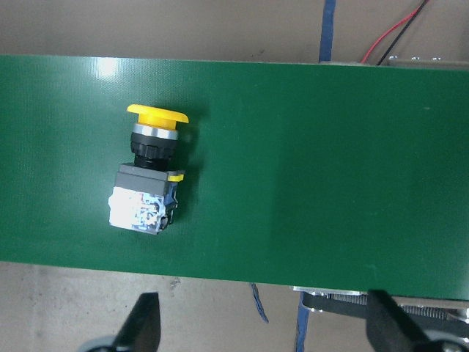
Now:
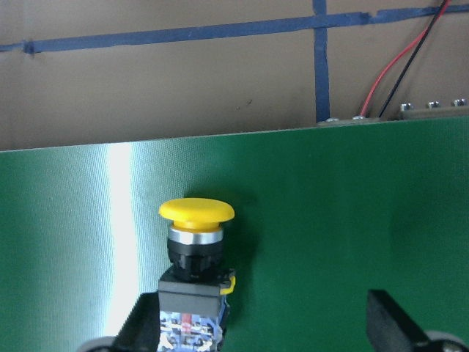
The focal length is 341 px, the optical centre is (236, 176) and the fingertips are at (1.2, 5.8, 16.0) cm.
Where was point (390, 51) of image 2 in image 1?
[388, 21]
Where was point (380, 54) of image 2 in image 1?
[379, 23]
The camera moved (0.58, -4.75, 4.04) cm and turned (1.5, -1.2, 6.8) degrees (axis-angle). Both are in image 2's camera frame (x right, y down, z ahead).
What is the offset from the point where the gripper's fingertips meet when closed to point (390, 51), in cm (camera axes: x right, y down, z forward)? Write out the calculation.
Match in image 1: (388, 21)
Lens distortion: small
With the camera's turn undone = (388, 21) rotated by (-1.5, 1.2, -6.8) degrees = (376, 13)
Parallax in y = 13 − 51 = -38 px
Pixels from centre = 13 − 176 = -163 px
Depth = (focal length × move down − pixels from centre × move ahead) ÷ parallax = (341 × (-4.75) − (-163) × 4.04) ÷ (-38) = (-1619.75 − (-658.52)) ÷ (-38) = -961.23 ÷ (-38) = 25.3 cm
Right of the camera = (x − centre x) × depth ÷ focal length = (390 − 236) × 25.3 ÷ 341 = 11.4 cm
Down from the camera = (y − centre y) × depth ÷ focal length = (51 − 176) × 25.3 ÷ 341 = -9.3 cm
From the fingertips = (right, down, depth) − fingertips = (11.4, -9.3, 25.3) − (1.2, 5.8, 16.0) = (10.2, -15.1, 9.3) cm
Between the fingers? no
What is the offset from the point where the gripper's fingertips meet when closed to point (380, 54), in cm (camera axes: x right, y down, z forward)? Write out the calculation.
Match in image 1: (379, 23)
Lens distortion: small
With the camera's turn undone = (379, 23) rotated by (-1.5, 1.2, -6.8) degrees = (367, 16)
Parallax in y = 16 − 54 = -38 px
Pixels from centre = 16 − 176 = -160 px
Depth = (focal length × move down − pixels from centre × move ahead) ÷ parallax = (341 × (-4.75) − (-160) × 4.04) ÷ (-38) = (-1619.75 − (-646.4)) ÷ (-38) = -973.35 ÷ (-38) = 25.6 cm
Right of the camera = (x − centre x) × depth ÷ focal length = (380 − 236) × 25.6 ÷ 341 = 10.8 cm
Down from the camera = (y − centre y) × depth ÷ focal length = (54 − 176) × 25.6 ÷ 341 = -9.2 cm
From the fingertips = (right, down, depth) − fingertips = (10.8, -9.2, 25.6) − (1.2, 5.8, 16.0) = (9.6, -15.0, 9.6) cm
Between the fingers? no
